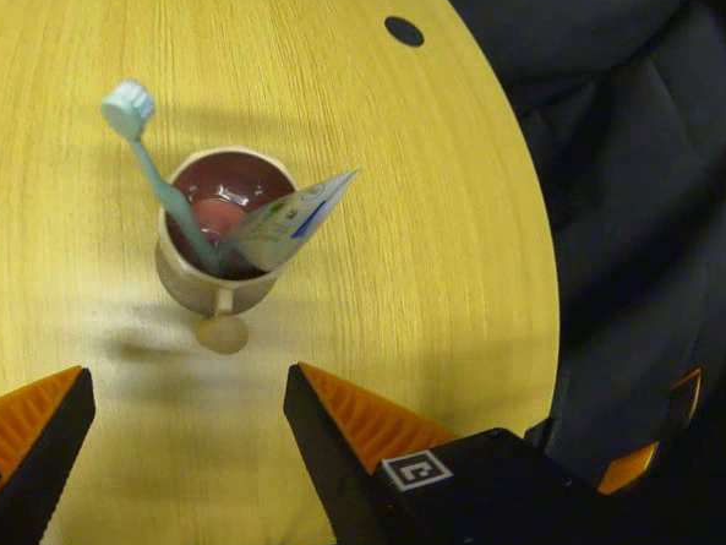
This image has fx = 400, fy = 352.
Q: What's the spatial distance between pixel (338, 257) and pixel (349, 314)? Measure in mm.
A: 51
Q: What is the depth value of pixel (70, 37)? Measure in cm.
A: 21.1
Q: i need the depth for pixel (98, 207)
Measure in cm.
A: 22.6
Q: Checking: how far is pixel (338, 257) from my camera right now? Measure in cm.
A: 30.7
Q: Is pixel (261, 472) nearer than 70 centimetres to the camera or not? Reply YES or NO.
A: YES.
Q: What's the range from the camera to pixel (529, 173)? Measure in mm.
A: 434
